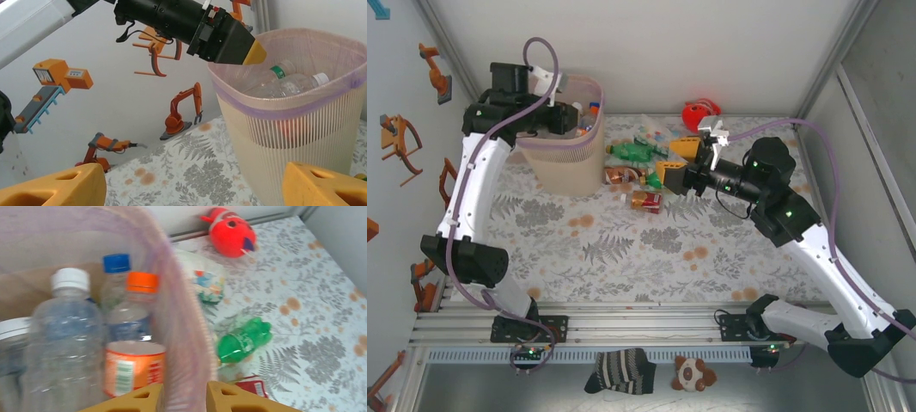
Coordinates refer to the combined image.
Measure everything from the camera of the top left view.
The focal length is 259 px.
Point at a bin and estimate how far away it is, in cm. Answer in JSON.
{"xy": [297, 122], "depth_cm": 37.6}
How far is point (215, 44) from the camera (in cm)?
31.6
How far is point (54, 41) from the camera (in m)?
0.648
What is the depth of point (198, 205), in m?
0.582
